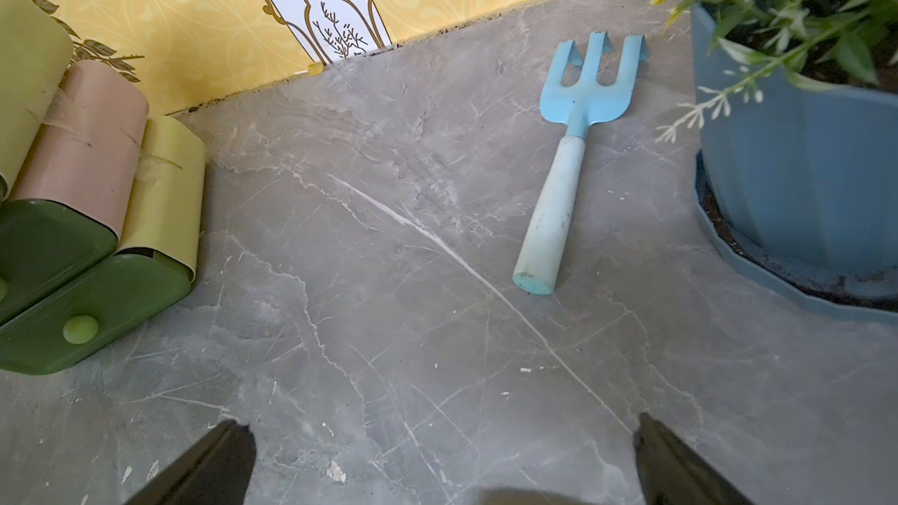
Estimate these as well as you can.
need to line the fingers up with the round green knob seen at 81,329, which way, left or right?
(a) right (b) left
b
